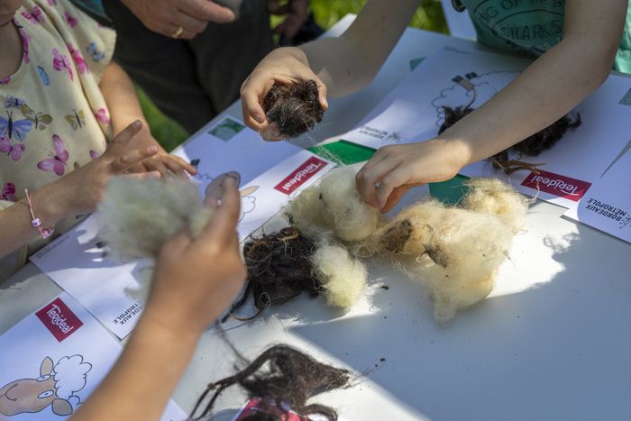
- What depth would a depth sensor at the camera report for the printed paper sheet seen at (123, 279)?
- 0.66 m
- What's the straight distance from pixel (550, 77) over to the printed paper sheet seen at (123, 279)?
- 0.43 m
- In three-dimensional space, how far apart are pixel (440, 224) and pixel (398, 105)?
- 0.23 m
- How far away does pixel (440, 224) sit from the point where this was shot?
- 0.59 m
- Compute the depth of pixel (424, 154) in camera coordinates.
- 0.61 m
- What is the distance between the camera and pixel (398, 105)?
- 0.78 m
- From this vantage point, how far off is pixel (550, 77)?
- 0.61 m
